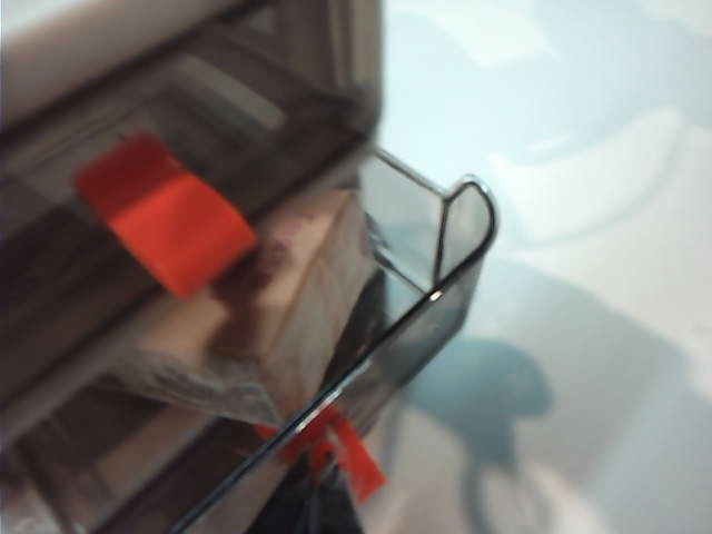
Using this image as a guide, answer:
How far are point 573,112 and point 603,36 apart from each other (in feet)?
0.270

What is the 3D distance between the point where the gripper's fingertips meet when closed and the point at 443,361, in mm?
116

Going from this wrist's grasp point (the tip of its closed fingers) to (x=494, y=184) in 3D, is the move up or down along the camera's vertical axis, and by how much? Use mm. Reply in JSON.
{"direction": "up", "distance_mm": 81}

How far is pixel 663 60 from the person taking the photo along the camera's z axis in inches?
12.13

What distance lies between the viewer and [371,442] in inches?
7.33

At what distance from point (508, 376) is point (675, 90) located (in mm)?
211

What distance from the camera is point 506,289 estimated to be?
22.1 cm

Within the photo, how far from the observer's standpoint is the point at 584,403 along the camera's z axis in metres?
0.191

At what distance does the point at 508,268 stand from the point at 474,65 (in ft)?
0.501

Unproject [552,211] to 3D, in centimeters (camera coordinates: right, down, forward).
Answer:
(9.0, -2.7, 24.4)

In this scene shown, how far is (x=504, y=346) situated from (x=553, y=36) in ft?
0.748

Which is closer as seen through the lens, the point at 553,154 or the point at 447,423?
the point at 447,423

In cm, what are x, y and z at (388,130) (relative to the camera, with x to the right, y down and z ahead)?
(1.3, -7.7, 28.3)

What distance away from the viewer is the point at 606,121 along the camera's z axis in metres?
0.279

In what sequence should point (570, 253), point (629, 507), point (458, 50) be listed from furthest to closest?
point (458, 50) → point (570, 253) → point (629, 507)

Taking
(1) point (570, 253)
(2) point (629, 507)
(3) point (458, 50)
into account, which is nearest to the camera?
(2) point (629, 507)

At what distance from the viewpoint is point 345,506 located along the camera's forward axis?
8.1cm

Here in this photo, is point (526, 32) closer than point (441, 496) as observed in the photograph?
No

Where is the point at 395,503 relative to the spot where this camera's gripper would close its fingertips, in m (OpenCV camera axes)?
(0.020, 0.043, 0.079)

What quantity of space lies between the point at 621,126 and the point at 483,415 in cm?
18.4

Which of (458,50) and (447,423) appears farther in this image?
(458,50)

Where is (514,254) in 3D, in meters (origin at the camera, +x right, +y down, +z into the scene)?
(0.068, -0.007, 0.231)

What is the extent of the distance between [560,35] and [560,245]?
0.173 metres

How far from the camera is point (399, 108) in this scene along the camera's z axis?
29.4 cm

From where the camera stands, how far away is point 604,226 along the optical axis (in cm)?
23.8

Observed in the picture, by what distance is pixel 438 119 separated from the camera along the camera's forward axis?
0.286 metres
